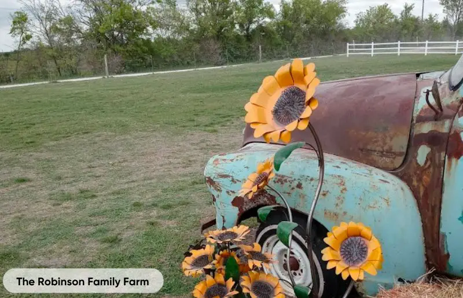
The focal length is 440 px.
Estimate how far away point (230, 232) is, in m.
2.008
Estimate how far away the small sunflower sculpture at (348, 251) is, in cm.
174.6
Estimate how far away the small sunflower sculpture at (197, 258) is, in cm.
199.0
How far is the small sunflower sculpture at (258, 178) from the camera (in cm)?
207.0
